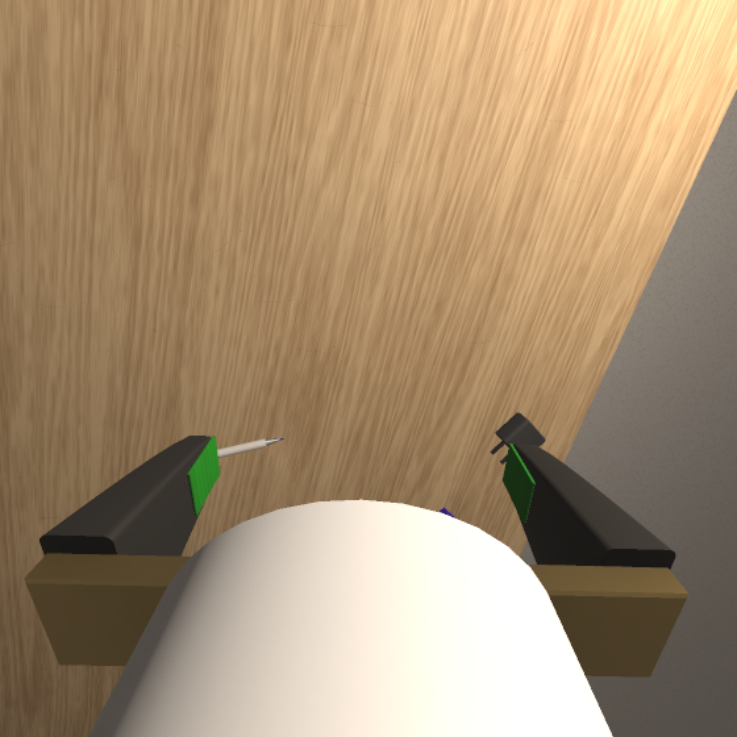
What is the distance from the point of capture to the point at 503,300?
14.34 inches

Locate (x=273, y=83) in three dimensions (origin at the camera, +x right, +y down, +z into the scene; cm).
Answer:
(-6.4, -19.0, 26.8)

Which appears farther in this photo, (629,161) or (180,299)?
(629,161)

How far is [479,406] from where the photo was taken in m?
0.401

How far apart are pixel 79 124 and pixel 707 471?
2.250m

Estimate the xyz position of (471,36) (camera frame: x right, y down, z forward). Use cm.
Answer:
(7.3, -23.5, 28.3)

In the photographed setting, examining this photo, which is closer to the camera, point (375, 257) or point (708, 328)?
point (375, 257)

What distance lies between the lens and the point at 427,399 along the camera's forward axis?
38.4 cm

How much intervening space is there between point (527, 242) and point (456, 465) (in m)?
0.228

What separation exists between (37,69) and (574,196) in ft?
1.279

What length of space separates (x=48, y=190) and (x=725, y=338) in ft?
6.273

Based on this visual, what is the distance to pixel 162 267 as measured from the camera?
0.293 meters

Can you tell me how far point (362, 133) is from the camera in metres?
0.290

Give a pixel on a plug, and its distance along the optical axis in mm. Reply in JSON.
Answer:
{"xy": [517, 433], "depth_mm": 397}

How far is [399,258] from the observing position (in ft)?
1.080

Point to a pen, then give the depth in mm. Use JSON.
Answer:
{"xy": [246, 446], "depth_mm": 352}

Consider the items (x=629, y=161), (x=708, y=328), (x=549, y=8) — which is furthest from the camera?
(x=708, y=328)

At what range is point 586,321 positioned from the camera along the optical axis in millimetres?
393

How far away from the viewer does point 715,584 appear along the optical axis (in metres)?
2.043
